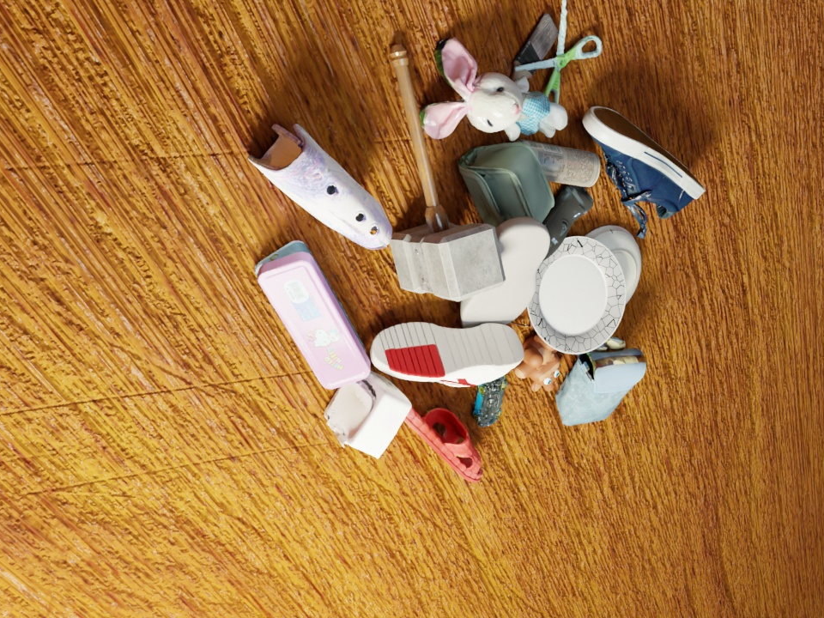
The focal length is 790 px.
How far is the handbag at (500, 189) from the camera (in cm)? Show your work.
Edges: (507, 142), (540, 222)
Real span across the view ≈ 12.2 cm
Span in pixels = sqrt((540 - 507)^2 + (222 - 142)^2) = 87 px
Depth = focal length * real span / span in pixels = 790 * 12.2 / 87 = 110.8 cm
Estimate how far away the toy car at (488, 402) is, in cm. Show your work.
Edges: (495, 380), (484, 427)
Real span across the view ≈ 8.0 cm
Span in pixels = sqrt((495 - 484)^2 + (427 - 380)^2) = 48 px
Depth = focal length * real span / span in pixels = 790 * 8.0 / 48 = 131.7 cm
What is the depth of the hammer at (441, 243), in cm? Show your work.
Edges: (398, 44), (450, 300)
Real span across the view ≈ 33.8 cm
Span in pixels = sqrt((450 - 398)^2 + (300 - 44)^2) = 261 px
Depth = focal length * real span / span in pixels = 790 * 33.8 / 261 = 102.3 cm
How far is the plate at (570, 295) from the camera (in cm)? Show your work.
Edges: (576, 235), (576, 354)
Real span across the view ≈ 19.2 cm
Span in pixels = 354 - 235 = 119 px
Depth = focal length * real span / span in pixels = 790 * 19.2 / 119 = 127.5 cm
